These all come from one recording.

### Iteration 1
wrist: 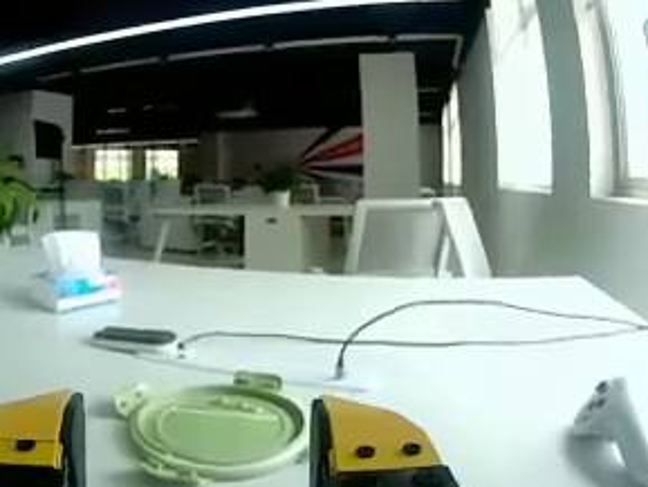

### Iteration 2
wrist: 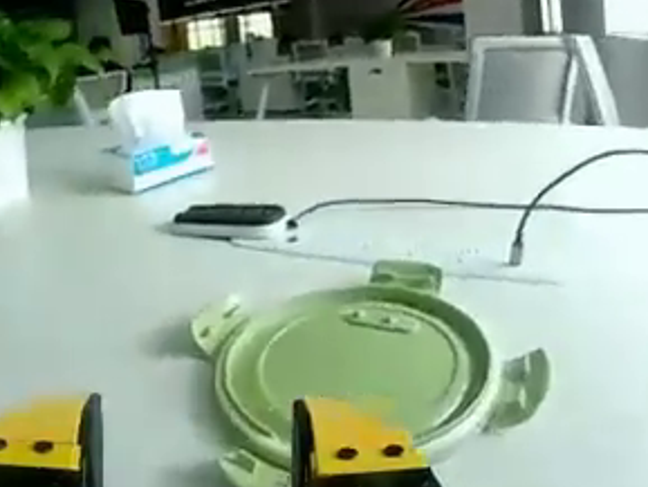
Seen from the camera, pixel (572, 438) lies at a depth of 0.7 ft.
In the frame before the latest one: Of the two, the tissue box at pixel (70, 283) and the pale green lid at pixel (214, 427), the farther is the tissue box.
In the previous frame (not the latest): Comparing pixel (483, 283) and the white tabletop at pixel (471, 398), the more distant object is pixel (483, 283).
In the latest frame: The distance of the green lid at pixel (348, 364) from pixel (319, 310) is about 0.2 ft.
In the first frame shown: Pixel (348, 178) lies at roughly 17.5 ft from the camera.
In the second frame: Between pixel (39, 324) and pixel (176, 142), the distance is 1.3 ft.
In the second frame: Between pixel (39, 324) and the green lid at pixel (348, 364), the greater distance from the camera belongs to pixel (39, 324).
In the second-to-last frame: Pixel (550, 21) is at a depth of 7.2 ft.
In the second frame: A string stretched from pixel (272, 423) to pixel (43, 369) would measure 0.5 ft.
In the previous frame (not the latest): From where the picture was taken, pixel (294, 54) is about 16.7 ft away.
